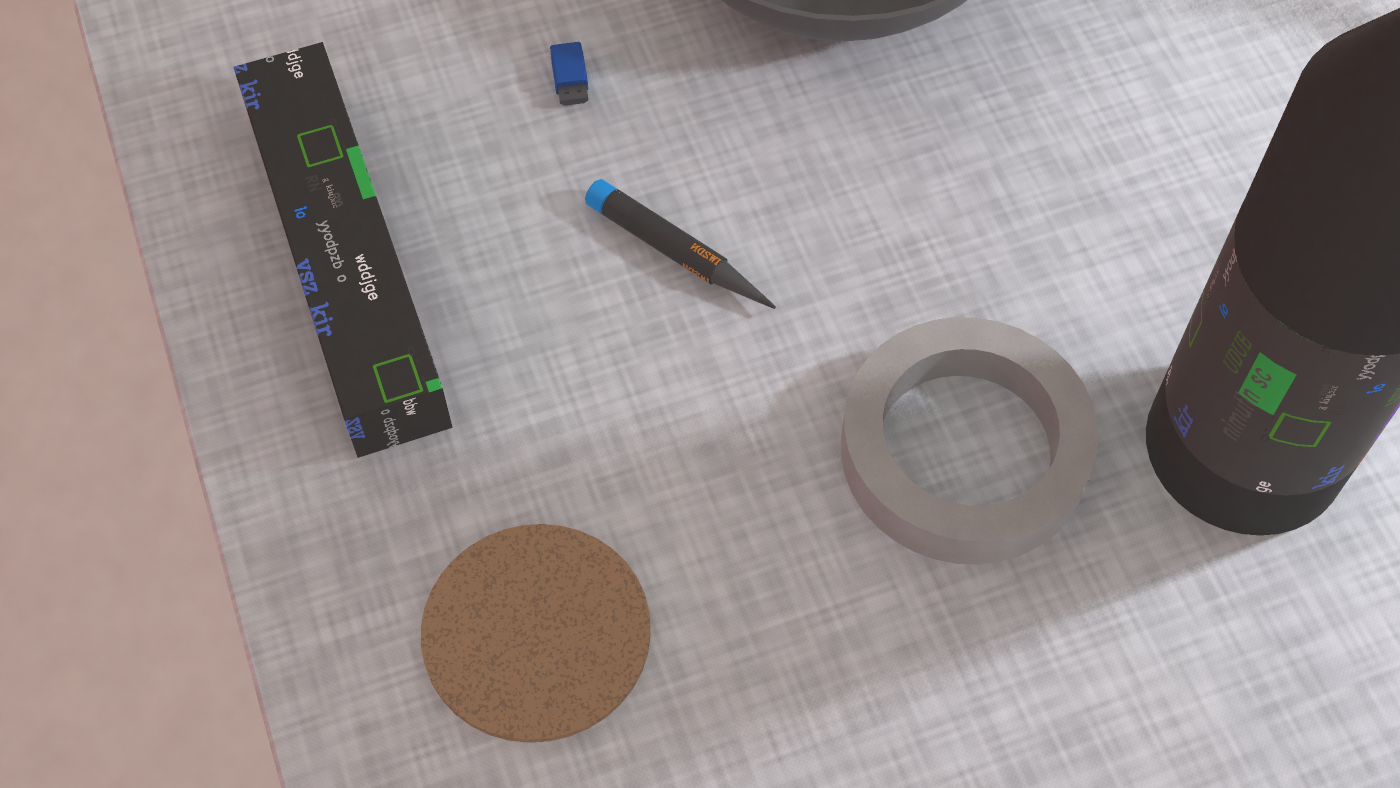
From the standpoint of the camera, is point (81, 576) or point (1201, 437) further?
point (81, 576)

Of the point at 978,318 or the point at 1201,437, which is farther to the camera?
the point at 978,318

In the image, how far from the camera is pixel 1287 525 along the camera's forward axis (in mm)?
792

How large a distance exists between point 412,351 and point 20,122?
54.27 inches

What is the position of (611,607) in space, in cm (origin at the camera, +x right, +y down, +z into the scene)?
(-3.7, 9.0, 77.7)

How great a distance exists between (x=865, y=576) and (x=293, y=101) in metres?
0.344

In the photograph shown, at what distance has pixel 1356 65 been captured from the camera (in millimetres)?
596

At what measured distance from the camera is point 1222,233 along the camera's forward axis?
873mm

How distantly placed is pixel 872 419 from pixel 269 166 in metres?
0.297

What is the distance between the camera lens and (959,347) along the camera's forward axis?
2.674 ft

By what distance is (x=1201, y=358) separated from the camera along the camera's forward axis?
73.3 cm

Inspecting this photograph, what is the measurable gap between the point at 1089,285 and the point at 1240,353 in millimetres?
164

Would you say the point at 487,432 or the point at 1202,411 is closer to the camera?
the point at 1202,411

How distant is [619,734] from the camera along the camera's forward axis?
0.755m

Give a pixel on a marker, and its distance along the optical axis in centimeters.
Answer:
(669,240), 85.5 centimeters

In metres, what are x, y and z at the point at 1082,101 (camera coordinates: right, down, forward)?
(0.188, -0.144, 0.910)

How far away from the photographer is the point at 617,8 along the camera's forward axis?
36.94 inches

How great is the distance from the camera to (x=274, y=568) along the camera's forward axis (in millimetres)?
790
